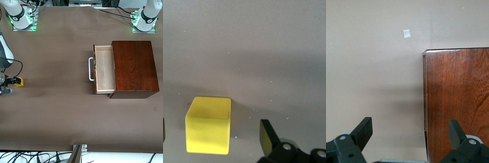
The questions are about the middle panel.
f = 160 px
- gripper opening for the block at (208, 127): 49 millimetres
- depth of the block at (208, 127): 176 millimetres
